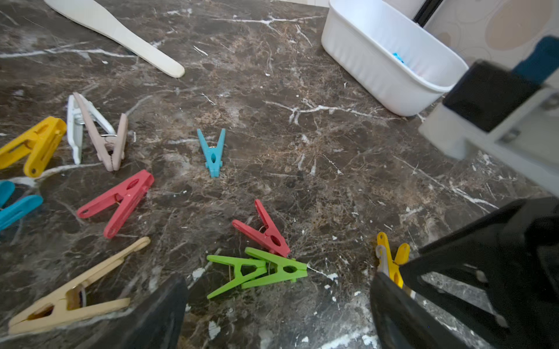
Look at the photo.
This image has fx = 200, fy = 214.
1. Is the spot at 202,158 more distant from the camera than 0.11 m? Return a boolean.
true
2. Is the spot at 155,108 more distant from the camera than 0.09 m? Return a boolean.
true
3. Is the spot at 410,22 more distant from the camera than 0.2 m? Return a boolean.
true
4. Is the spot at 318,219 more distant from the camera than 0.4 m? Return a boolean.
false
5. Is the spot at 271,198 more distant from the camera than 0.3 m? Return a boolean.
false
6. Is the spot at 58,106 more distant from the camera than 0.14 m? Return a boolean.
true
